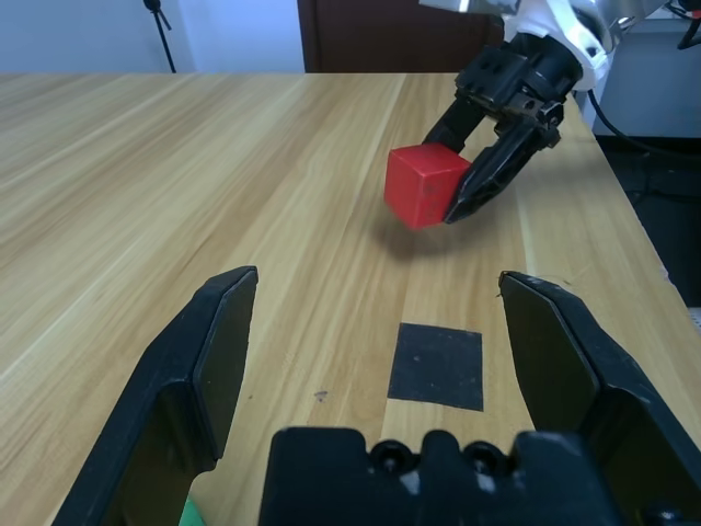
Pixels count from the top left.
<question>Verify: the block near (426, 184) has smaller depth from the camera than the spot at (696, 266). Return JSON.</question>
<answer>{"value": true}</answer>
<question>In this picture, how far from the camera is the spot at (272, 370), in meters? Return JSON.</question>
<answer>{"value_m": 0.247}</answer>
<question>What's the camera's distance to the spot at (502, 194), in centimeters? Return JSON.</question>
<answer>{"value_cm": 38.3}</answer>
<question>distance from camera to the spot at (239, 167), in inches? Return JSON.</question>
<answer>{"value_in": 18.4}</answer>
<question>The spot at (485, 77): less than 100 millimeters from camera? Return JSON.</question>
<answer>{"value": false}</answer>
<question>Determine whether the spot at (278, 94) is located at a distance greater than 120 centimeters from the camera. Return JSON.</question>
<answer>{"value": false}</answer>
